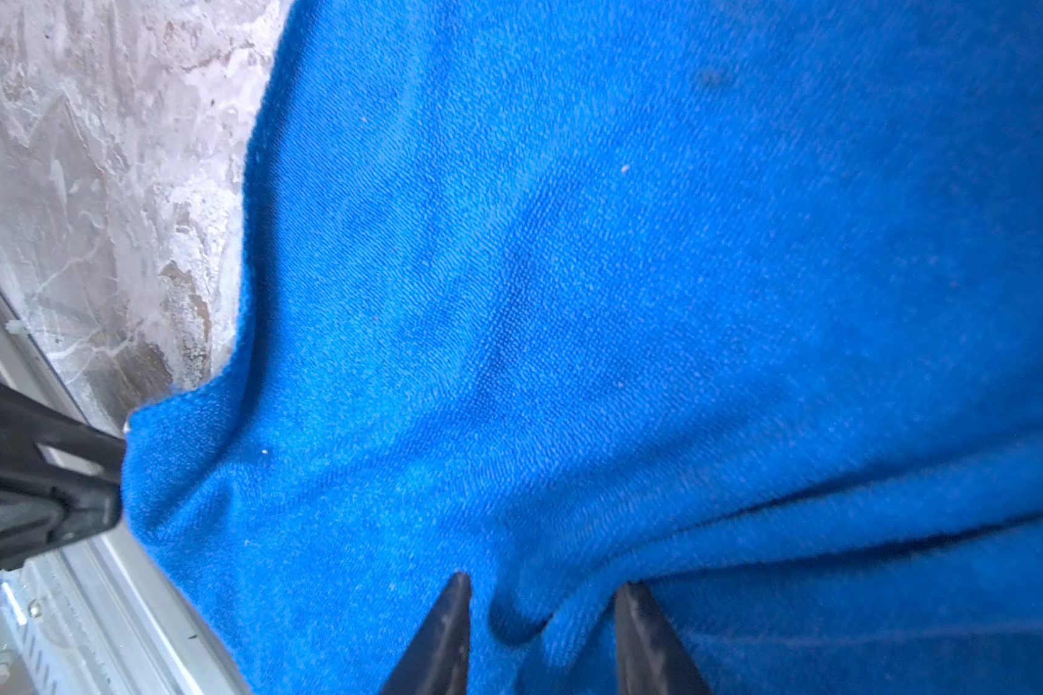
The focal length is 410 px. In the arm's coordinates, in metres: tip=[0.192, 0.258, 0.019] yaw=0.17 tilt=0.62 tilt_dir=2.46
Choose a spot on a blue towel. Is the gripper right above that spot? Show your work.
Blue towel: pixel (699, 299)
Spot straight below the gripper: (549, 584)
Error right in the picture ≈ 0.033 m
Error up in the picture ≈ 0.062 m
Picture right, in the arm's axes = (cos(yaw), sin(yaw)) = (cos(0.17), sin(0.17)) = (0.986, 0.169)
Picture up, in the arm's axes = (-sin(yaw), cos(yaw)) = (-0.169, 0.986)
Move = error right × picture right + error up × picture up = 0.033 × (0.986, 0.169) + 0.062 × (-0.169, 0.986) = (0.022, 0.067) m
New position = tip + move = (0.192, 0.258) + (0.022, 0.067) = (0.214, 0.325) m
Length of the move = √(0.022² + 0.067²) = 0.071 m
Lined up (within 0.02 m)? 0.071 ≥ 0.02, so no
